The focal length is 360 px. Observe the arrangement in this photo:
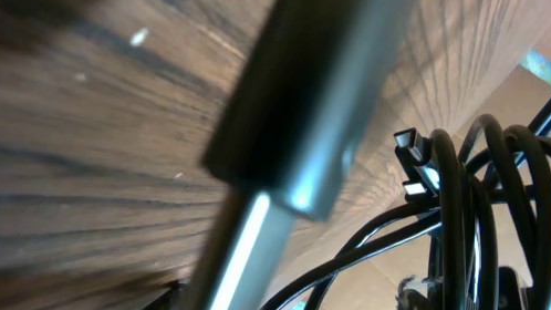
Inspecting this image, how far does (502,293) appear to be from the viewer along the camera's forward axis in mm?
203

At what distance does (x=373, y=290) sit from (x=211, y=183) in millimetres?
938

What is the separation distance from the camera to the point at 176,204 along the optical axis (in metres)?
0.06

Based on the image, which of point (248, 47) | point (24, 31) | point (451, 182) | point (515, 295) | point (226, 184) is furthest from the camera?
point (515, 295)

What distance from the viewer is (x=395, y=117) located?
0.15 m

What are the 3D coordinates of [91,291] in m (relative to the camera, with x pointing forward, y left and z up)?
(0.062, 0.032, -0.024)

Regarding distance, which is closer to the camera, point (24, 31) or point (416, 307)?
point (24, 31)

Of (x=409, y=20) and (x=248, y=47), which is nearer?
(x=248, y=47)

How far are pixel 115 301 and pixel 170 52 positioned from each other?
0.185 feet

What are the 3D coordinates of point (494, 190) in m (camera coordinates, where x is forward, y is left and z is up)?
(0.105, -0.067, -0.011)

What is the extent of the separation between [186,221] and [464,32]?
0.13m

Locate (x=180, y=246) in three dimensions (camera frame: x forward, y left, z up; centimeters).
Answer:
(7.8, 2.0, -2.0)

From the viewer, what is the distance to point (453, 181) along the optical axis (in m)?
0.10

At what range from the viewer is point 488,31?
17.6cm

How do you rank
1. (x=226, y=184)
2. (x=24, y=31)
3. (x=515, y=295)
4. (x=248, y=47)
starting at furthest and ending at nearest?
(x=515, y=295) → (x=226, y=184) → (x=248, y=47) → (x=24, y=31)

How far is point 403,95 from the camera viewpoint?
0.14 m

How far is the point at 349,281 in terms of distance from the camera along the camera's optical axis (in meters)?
0.93

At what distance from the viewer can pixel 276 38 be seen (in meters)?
0.05

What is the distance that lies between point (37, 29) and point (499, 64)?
428 mm

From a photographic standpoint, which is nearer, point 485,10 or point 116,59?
point 116,59

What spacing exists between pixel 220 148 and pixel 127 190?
0.65 inches

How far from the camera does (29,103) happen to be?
1.25 inches
